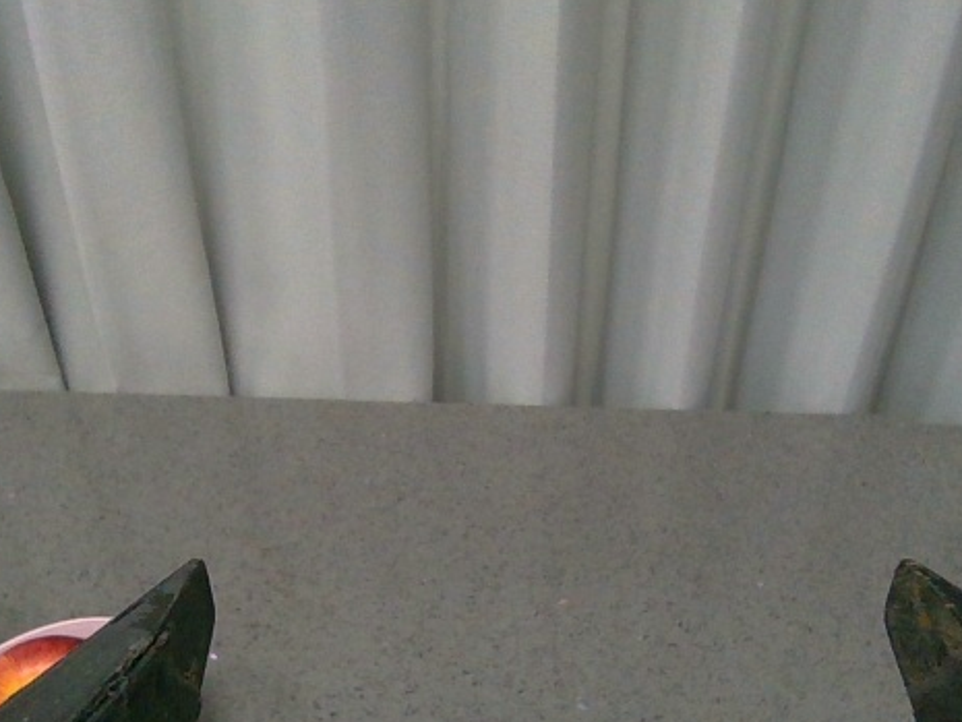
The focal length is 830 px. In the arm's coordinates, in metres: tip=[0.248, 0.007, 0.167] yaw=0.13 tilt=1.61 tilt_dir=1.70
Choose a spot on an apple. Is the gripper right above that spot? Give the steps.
Apple: pixel (13, 667)
Going straight down, the gripper lands: below the image
Gap right in the image ≈ -0.228 m
Gap up in the image ≈ 0.202 m
Image right, in the arm's axes = (cos(yaw), sin(yaw)) = (cos(0.13), sin(0.13)) = (0.992, 0.130)
Image up, in the arm's axes = (-sin(yaw), cos(yaw)) = (-0.130, 0.992)
Move = gap right × image right + gap up × image up = -0.228 × (0.992, 0.130) + 0.202 × (-0.130, 0.992) = (-0.252, 0.171) m
New position = tip + move = (0.248, 0.007) + (-0.252, 0.171) = (-0.004, 0.178) m
Distance to move = √((-0.252)² + 0.171²) = 0.305 m
Lined up (within 0.02 m)? 0.305 ≥ 0.02, so no
